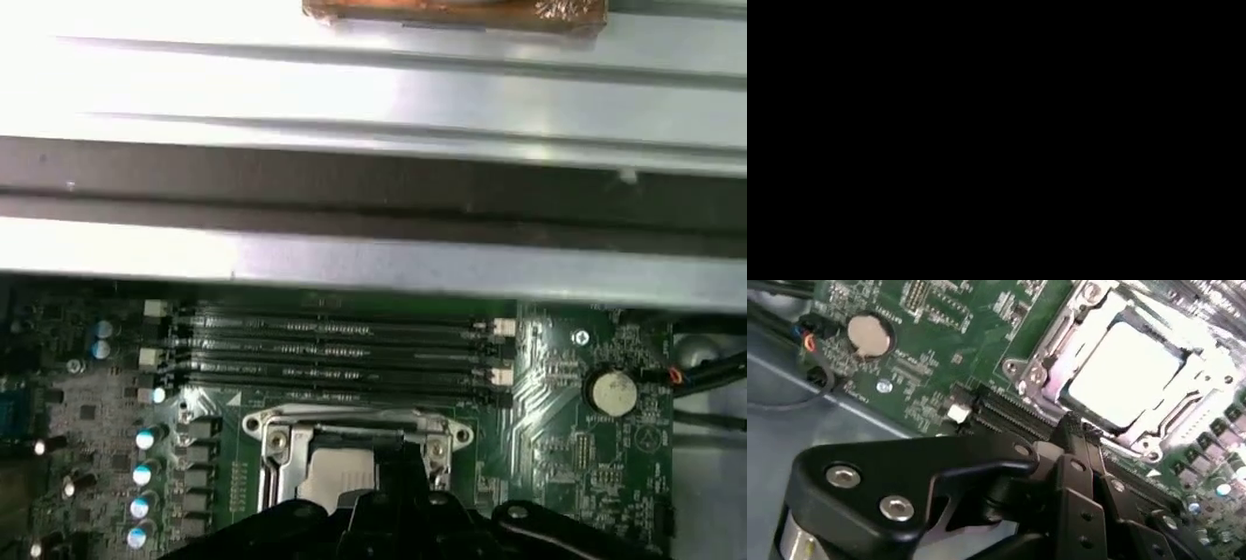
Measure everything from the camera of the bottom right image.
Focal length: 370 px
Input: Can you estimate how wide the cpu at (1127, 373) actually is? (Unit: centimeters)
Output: 4.1 centimeters
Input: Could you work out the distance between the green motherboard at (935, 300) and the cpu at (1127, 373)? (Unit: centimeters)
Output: 9.7 centimeters
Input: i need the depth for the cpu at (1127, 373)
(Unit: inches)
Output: 7.1 inches
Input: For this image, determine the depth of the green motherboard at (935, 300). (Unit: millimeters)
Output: 172 millimeters
